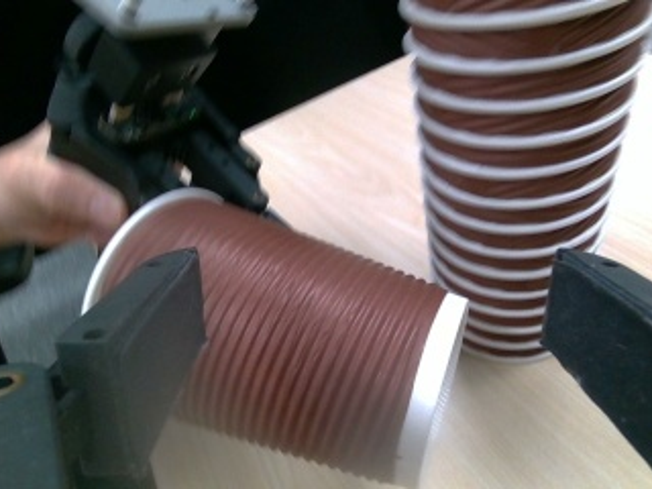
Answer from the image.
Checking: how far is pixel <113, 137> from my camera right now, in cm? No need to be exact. 19 cm from the camera.
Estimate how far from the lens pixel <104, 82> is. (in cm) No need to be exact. Close to 18 cm.
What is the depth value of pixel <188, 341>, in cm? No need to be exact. It's about 9 cm away.
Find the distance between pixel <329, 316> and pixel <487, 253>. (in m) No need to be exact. I get 0.10 m.
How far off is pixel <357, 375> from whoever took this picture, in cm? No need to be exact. Looks like 14 cm.
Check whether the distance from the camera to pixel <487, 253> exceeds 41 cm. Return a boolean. False
